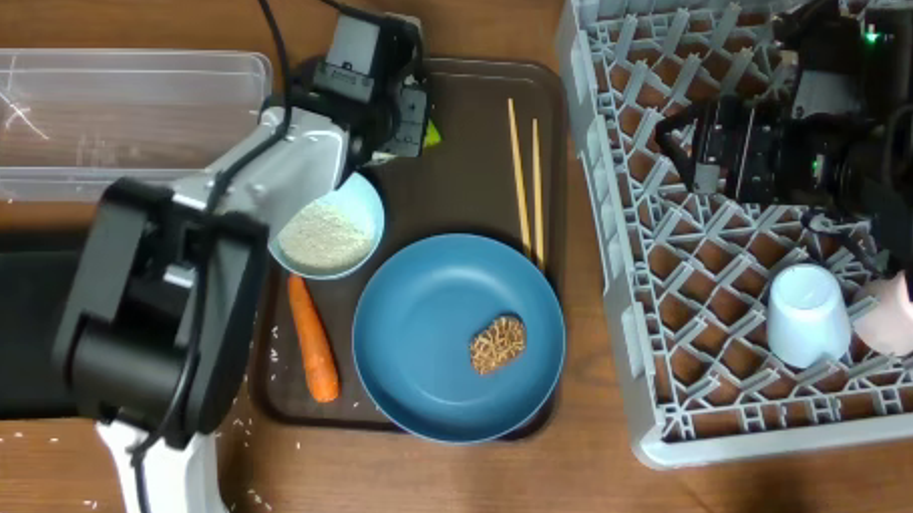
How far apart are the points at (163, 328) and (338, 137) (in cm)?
20.6
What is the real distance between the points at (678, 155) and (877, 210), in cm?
18.1
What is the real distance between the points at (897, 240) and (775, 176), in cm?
13.9
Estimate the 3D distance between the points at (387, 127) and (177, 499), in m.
0.361
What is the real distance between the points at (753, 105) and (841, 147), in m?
0.059
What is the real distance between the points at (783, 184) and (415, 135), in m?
0.368
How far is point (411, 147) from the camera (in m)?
0.863
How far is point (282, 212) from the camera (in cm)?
60.2
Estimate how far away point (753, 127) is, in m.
0.578
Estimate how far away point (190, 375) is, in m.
0.499
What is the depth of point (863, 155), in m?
0.527
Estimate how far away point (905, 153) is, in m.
0.482
